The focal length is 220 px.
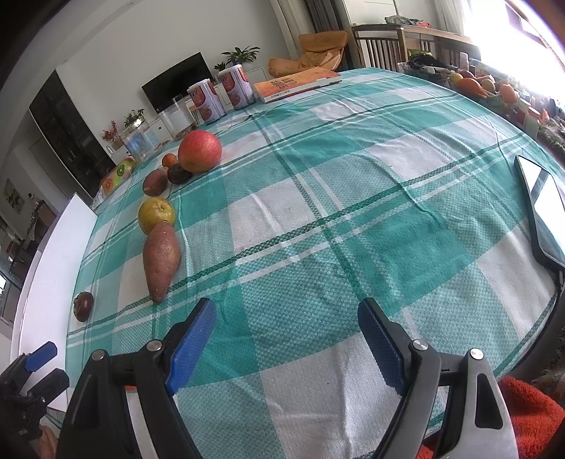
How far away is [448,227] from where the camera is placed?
0.453ft

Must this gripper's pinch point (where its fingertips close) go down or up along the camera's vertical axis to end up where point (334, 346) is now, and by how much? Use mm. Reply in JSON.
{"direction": "down", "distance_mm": 27}

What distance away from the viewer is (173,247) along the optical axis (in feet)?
0.626

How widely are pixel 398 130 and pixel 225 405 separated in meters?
0.343

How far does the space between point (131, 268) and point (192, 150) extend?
7.15 inches

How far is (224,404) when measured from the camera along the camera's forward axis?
113 millimetres

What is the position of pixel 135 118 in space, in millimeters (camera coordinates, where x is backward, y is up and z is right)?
(-2001, 1646, -1997)

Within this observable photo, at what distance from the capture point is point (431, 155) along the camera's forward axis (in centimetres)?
18.9

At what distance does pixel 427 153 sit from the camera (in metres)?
0.193

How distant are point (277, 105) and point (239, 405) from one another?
1.666ft

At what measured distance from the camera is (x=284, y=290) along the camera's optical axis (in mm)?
153

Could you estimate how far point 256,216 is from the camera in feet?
0.683

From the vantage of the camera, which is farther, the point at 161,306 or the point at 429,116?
the point at 429,116

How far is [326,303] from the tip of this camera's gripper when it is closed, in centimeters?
2.8

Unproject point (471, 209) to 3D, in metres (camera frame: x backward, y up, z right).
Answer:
(-0.138, 0.030, 0.163)

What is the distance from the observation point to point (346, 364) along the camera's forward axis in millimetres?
111

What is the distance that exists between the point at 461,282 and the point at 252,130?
37.9 centimetres

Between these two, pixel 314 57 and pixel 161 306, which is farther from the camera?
pixel 314 57

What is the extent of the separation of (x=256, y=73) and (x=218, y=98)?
2.323 metres

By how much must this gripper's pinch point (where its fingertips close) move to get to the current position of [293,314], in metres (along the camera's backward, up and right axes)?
(-0.012, -0.011, 0.004)

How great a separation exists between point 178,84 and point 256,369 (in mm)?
3056

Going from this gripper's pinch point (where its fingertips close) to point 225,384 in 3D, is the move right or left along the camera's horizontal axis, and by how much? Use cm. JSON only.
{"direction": "left", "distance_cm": 4.3}

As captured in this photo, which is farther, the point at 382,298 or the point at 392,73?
the point at 392,73

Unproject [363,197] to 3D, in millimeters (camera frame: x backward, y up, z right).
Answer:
(-183, 40, 69)

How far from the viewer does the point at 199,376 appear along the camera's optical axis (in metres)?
0.128

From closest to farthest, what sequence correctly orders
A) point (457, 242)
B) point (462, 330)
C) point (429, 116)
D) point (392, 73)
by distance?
point (462, 330) < point (457, 242) < point (429, 116) < point (392, 73)

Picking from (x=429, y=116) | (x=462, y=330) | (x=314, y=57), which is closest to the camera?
(x=462, y=330)
